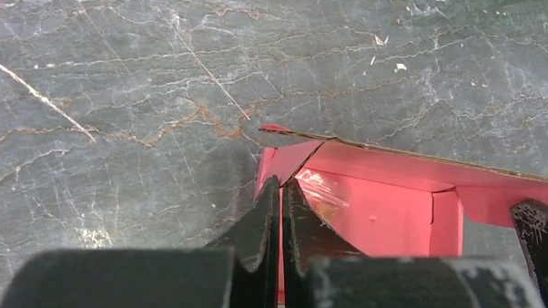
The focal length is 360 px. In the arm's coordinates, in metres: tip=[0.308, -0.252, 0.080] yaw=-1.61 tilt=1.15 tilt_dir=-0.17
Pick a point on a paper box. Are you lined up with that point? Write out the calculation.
Paper box: at (410, 199)
Spot straight below the gripper: (251, 205)
Offset right in the image ≈ 0.106 m
Offset up in the image ≈ 0.005 m
Image right, in the arm's axes = (cos(yaw), sin(yaw)) = (cos(-1.61), sin(-1.61)) = (-0.039, -0.999)
Image up, in the arm's axes = (-sin(yaw), cos(yaw)) = (0.999, -0.039)
Move = offset right × image right + offset up × image up = 0.106 × (-0.039, -0.999) + 0.005 × (0.999, -0.039) = (0.001, -0.106) m
Goal = tip + move = (0.308, -0.252) + (0.001, -0.106) = (0.309, -0.358) m
Length of the move = √(0.001² + (-0.106)²) = 0.106 m
Lined up (within 0.02 m)? 0.106 ≥ 0.02, so no
